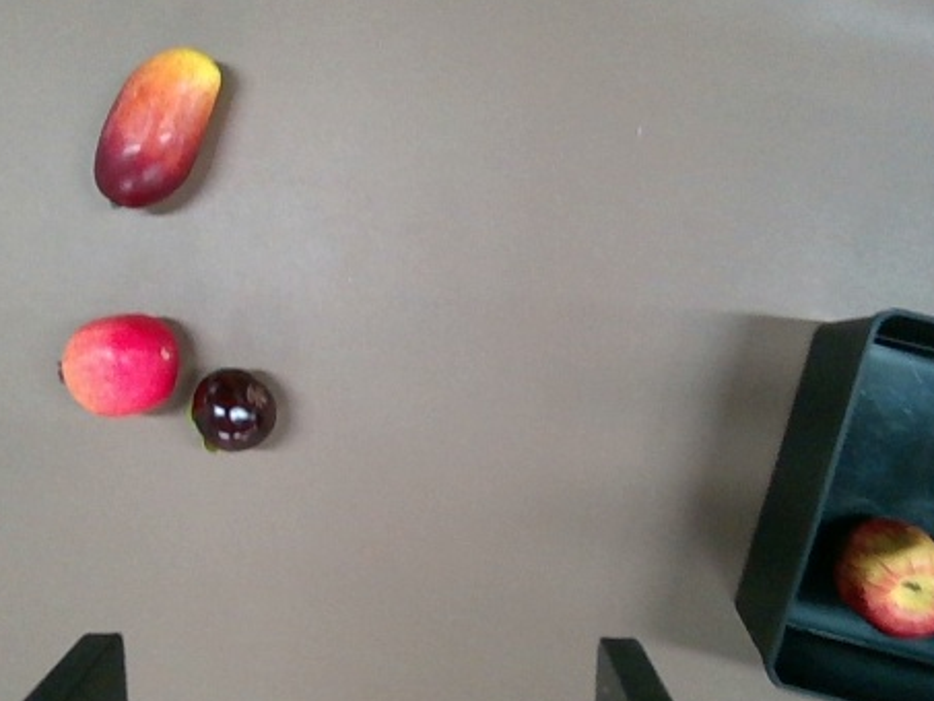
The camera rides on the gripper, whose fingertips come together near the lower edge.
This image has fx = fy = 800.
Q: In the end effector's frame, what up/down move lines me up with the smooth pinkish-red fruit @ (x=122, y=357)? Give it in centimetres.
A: up: 4.1
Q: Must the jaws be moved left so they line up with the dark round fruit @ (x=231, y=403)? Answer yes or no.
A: Yes.
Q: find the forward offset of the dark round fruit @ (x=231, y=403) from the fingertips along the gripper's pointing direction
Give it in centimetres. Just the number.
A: 39.6
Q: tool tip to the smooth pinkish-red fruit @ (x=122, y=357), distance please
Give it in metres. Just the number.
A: 0.430
